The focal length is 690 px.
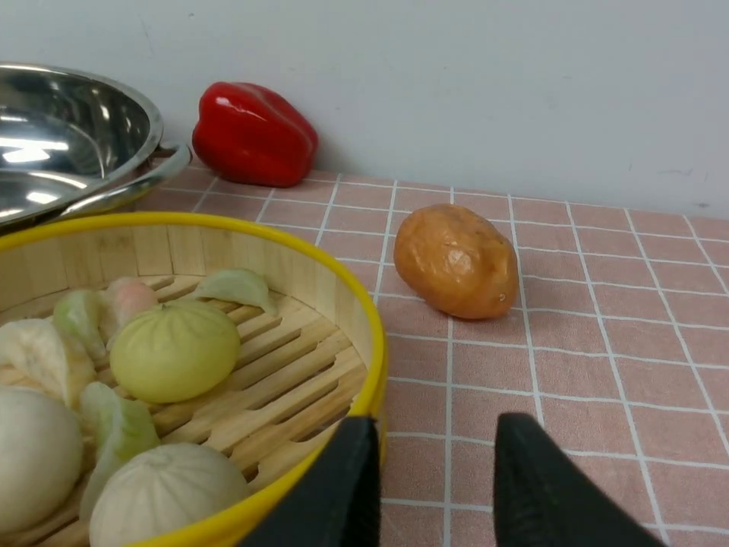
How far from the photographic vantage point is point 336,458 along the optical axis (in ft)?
0.32

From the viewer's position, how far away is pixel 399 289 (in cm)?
45.0

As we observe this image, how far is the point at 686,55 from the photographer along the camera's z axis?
19.95 inches

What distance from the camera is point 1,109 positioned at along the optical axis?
21.77 inches

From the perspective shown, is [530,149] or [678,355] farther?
[530,149]

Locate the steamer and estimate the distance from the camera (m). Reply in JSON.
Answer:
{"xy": [167, 247], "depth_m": 0.414}

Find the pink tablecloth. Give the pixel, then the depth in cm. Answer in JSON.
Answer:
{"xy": [637, 342], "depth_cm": 41.2}

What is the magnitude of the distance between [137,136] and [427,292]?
0.23 meters

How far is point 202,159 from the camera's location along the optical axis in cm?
56.2

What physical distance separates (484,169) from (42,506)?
1.411 ft

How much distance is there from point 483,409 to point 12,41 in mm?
499

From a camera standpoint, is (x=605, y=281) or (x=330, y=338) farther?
(x=605, y=281)

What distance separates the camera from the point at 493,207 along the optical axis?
55.6 cm

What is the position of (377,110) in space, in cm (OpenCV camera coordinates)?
(1.1, -13.5, 57.3)

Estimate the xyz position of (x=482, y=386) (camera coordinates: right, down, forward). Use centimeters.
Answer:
(6.5, 6.2, 37.5)

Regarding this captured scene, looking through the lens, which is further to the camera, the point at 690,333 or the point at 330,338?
the point at 690,333

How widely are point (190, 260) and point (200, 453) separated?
0.589ft

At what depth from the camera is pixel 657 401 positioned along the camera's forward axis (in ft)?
1.21

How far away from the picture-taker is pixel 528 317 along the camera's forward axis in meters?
0.43
